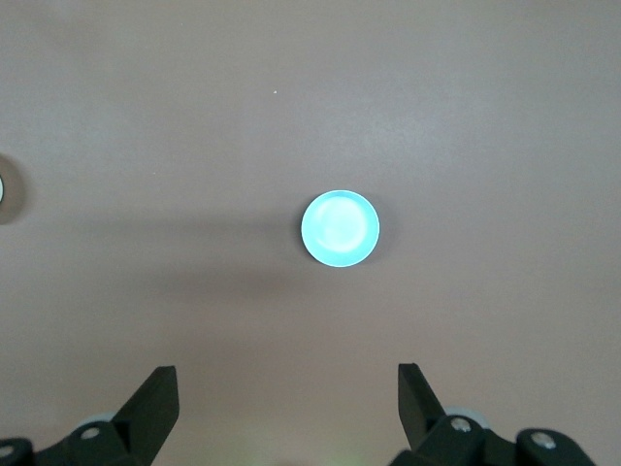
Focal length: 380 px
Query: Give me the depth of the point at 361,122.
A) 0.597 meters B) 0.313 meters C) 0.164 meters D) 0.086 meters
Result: A) 0.597 meters
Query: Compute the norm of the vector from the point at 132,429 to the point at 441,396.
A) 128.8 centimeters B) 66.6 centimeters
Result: B) 66.6 centimeters
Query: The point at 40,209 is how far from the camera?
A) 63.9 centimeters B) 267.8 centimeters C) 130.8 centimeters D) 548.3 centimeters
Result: A) 63.9 centimeters
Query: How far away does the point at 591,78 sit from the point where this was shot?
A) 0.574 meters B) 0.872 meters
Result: A) 0.574 meters
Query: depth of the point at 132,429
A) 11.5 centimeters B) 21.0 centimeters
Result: A) 11.5 centimeters
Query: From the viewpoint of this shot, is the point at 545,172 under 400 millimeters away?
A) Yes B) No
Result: B) No
